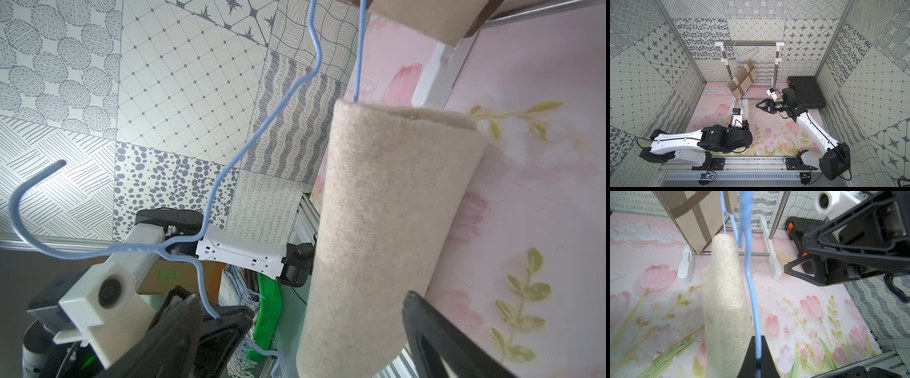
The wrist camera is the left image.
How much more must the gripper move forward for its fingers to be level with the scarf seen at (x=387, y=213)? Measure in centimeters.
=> Approximately 8.6 cm.
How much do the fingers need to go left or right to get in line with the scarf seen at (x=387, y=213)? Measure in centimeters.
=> About 7.1 cm to the right, I think.
